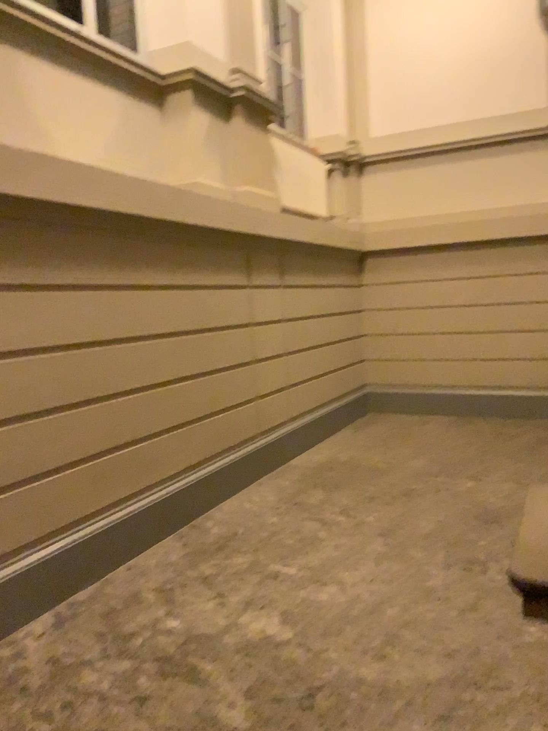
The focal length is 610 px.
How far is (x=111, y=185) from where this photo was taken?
11.0 feet

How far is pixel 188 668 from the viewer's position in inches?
93.5

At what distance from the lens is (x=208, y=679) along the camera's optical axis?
229 centimetres

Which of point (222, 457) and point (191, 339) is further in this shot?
point (222, 457)

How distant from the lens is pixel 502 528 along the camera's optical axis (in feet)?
11.7

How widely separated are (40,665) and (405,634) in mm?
1500

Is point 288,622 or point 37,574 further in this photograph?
point 37,574

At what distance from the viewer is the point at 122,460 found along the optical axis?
3.54m

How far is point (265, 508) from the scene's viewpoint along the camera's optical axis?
4.19 m

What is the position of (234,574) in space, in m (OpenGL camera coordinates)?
(-0.20, -1.14, -3.21)

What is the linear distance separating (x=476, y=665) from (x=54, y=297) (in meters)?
2.49

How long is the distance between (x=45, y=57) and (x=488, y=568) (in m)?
3.71

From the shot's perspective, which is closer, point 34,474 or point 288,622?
point 288,622

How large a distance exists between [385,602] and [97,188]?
2537mm

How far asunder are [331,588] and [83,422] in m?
1.54

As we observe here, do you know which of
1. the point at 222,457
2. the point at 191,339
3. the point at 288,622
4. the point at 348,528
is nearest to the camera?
the point at 288,622

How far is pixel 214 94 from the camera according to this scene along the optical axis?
15.1 feet

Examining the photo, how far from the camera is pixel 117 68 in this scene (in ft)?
13.1

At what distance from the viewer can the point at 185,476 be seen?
13.5ft

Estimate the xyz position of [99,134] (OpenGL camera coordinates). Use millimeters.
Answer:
(-1124, 1450, -3941)

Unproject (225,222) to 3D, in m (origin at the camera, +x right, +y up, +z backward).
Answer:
(-0.34, 0.98, -4.40)

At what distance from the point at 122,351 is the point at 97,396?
1.10 ft

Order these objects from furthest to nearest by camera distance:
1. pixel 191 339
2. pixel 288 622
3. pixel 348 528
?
pixel 191 339
pixel 348 528
pixel 288 622
